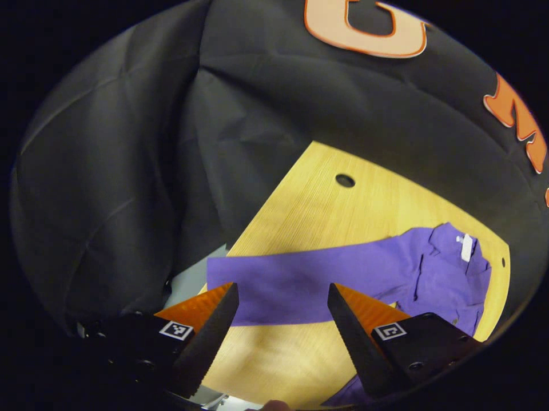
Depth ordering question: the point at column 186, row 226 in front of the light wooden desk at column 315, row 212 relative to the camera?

No

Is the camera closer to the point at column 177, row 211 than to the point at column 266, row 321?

No

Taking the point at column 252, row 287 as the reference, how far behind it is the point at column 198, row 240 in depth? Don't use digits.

Sixty-nine centimetres

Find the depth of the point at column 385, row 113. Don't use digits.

Thirty-six centimetres

